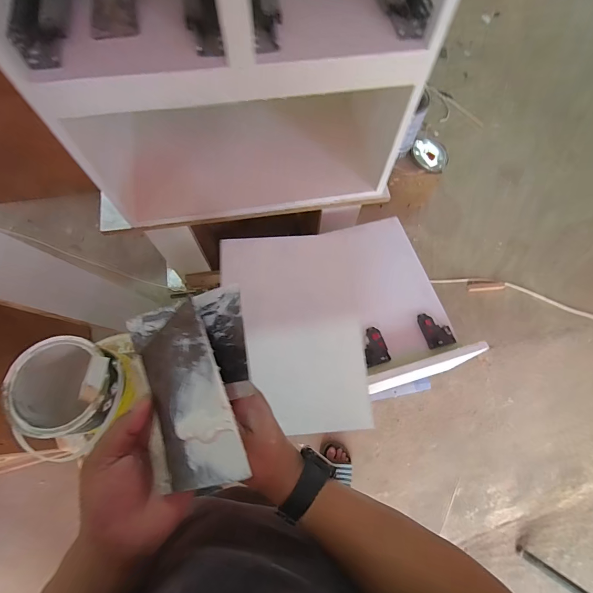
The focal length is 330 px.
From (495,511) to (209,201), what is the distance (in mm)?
1442

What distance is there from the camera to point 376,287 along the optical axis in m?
0.802

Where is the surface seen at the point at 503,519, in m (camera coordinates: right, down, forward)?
(0.750, 0.806, 1.147)

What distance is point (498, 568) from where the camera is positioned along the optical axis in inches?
43.37

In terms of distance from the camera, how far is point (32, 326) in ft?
2.430

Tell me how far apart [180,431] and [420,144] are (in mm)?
1283

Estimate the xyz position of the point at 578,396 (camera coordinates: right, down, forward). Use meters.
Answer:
(1.089, 0.389, 1.226)

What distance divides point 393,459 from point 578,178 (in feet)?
5.488

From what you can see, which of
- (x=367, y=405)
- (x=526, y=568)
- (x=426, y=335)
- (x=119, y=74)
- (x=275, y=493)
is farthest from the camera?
(x=526, y=568)

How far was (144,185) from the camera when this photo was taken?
2.834 feet

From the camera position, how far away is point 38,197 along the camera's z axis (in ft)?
4.375

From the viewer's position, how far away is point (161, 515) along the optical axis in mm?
267

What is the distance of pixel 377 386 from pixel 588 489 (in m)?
1.044

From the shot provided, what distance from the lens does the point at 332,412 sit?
1.534 feet

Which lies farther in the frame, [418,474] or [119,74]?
[418,474]

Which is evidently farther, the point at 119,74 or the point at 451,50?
the point at 451,50

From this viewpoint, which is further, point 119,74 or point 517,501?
point 517,501

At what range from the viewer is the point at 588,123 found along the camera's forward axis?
1637 mm

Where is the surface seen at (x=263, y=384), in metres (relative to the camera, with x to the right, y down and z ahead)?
(-0.047, 0.129, 0.481)

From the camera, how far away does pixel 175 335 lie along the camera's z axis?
282 millimetres

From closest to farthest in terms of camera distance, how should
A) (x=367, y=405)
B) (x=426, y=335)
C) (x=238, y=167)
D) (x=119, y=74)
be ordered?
(x=367, y=405), (x=119, y=74), (x=426, y=335), (x=238, y=167)

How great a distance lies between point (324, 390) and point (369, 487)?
83.0cm

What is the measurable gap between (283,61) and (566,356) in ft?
4.662
